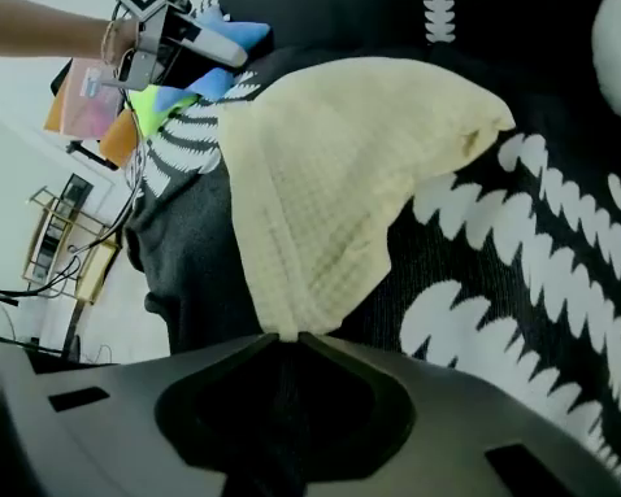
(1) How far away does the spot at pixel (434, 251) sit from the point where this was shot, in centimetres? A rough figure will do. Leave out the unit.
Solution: 10
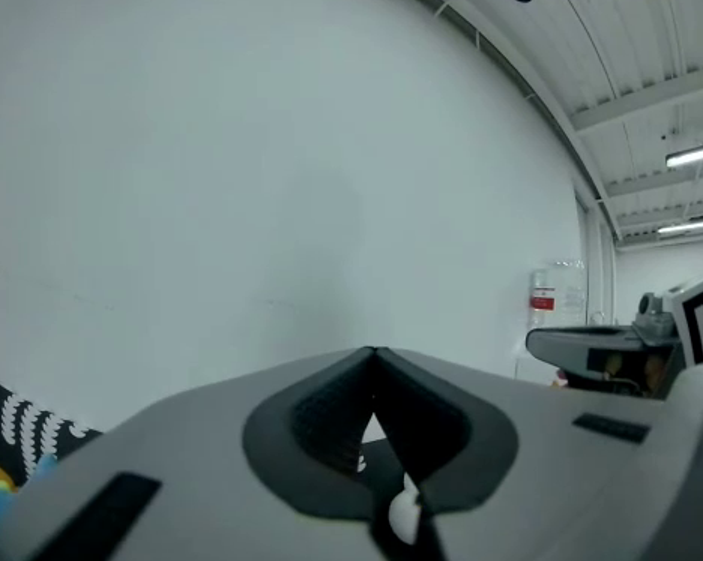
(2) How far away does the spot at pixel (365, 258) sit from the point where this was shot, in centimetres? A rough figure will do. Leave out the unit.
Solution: 57
